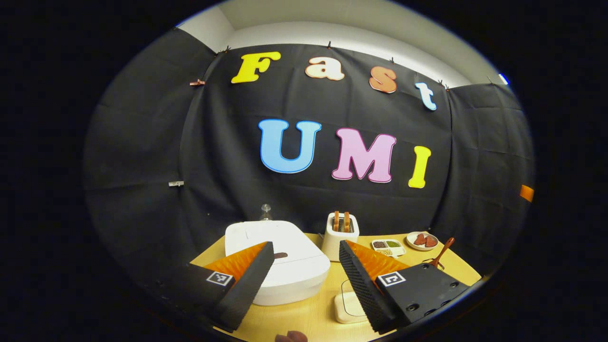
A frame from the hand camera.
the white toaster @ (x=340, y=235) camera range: 483 millimetres
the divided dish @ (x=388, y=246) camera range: 566 millimetres
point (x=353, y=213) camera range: 795 millimetres
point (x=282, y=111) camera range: 749 millimetres
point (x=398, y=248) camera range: 543 millimetres
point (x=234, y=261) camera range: 91 millimetres
